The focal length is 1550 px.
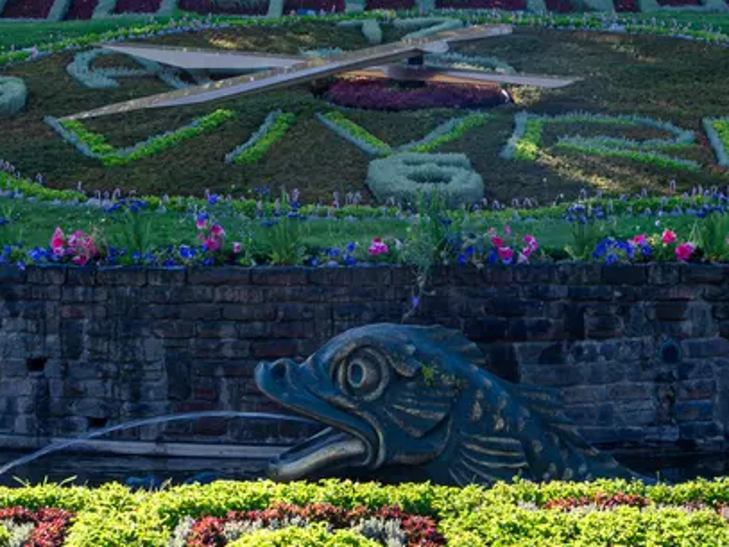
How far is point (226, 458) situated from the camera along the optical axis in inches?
397

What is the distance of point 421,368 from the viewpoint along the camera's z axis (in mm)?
6918

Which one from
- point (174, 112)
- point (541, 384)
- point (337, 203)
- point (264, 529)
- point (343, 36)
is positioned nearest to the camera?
point (264, 529)

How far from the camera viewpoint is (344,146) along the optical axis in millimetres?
13499

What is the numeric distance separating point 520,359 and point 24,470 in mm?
3210

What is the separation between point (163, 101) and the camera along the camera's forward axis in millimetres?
13656

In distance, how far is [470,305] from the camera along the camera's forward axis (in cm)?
1007

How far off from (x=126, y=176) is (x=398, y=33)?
17.1 feet

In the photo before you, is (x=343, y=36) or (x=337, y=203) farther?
(x=343, y=36)

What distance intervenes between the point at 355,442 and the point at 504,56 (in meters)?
9.88

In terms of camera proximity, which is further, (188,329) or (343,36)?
(343,36)

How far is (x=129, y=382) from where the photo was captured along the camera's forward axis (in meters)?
10.3

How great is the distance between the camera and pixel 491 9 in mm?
19178

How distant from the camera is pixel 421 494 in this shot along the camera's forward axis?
6387 millimetres

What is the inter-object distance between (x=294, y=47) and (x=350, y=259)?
6673 mm

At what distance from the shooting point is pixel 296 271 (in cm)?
1017

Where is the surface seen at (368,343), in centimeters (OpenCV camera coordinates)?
(2, 31, 686)

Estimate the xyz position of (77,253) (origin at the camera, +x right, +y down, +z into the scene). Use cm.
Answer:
(-191, -14, 1047)

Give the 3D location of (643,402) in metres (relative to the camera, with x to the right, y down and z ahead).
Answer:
(1.82, 0.84, 10.11)

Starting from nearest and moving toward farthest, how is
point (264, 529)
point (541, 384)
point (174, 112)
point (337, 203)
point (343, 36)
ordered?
1. point (264, 529)
2. point (541, 384)
3. point (337, 203)
4. point (174, 112)
5. point (343, 36)

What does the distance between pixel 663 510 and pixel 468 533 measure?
2.74ft

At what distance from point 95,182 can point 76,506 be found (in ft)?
22.0

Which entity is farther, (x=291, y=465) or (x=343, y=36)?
(x=343, y=36)
